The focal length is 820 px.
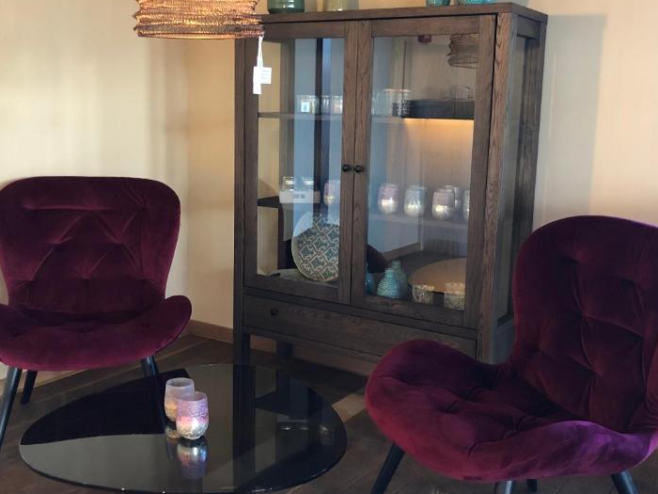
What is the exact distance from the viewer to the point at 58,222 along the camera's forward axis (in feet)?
9.55

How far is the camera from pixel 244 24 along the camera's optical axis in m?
1.97

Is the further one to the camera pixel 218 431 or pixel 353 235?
pixel 353 235

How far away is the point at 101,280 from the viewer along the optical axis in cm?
292

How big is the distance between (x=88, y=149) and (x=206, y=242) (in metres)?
0.71

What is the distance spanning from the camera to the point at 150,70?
11.6 feet

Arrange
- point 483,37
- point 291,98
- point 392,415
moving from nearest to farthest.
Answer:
point 392,415 < point 483,37 < point 291,98

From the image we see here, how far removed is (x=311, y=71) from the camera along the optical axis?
2878 mm

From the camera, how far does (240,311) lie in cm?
318

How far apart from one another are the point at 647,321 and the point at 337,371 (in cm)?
159

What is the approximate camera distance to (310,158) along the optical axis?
116 inches

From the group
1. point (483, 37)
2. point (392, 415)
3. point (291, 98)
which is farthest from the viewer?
point (291, 98)

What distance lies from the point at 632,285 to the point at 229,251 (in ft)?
6.51

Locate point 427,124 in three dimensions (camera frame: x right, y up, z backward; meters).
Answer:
(0.33, 0.41, -2.72)

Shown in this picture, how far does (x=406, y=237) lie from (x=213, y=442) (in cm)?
116

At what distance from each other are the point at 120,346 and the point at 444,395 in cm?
101

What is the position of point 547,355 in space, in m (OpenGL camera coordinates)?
(0.59, -0.29, -2.23)

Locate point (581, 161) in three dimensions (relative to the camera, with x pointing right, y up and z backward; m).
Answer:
(0.84, 0.29, -2.73)

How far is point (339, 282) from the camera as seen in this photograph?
289 cm

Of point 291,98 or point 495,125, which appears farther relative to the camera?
point 291,98

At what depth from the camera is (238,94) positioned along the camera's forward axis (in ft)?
9.84

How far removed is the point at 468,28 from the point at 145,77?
158cm

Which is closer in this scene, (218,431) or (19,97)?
(218,431)
